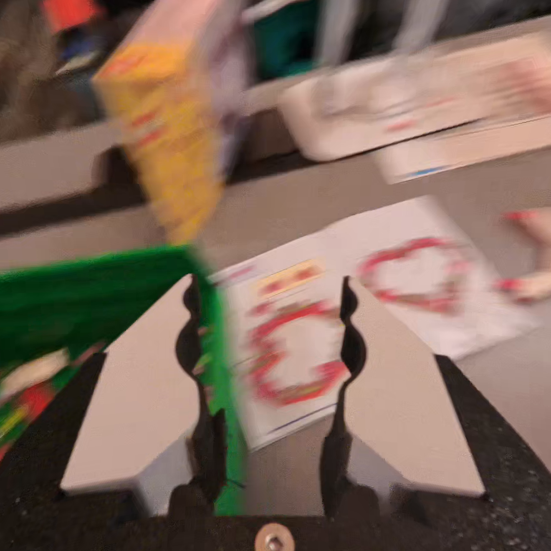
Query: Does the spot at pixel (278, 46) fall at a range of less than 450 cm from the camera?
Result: Yes
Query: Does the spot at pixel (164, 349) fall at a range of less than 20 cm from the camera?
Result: Yes
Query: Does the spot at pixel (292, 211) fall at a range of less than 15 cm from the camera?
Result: No
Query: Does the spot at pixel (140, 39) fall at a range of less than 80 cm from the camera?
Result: Yes
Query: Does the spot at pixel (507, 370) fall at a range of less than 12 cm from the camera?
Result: No
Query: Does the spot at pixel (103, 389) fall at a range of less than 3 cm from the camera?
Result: No
